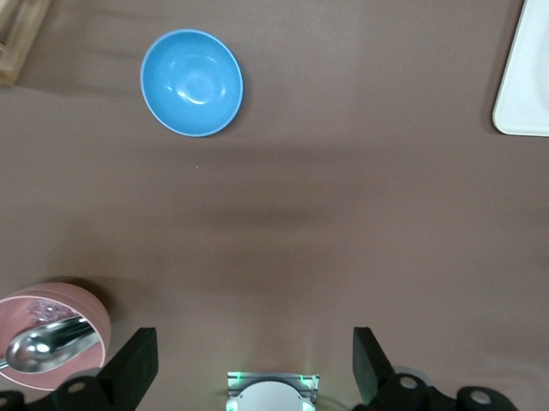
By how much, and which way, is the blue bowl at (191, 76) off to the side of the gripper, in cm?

About 11.4 cm left.

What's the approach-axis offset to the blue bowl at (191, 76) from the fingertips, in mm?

The blue bowl at (191, 76) is 335 mm ahead.

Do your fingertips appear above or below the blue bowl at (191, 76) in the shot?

The fingertips appear below the blue bowl at (191, 76) in the shot.

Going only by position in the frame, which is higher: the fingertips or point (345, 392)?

In the frame, the fingertips appear higher than point (345, 392).

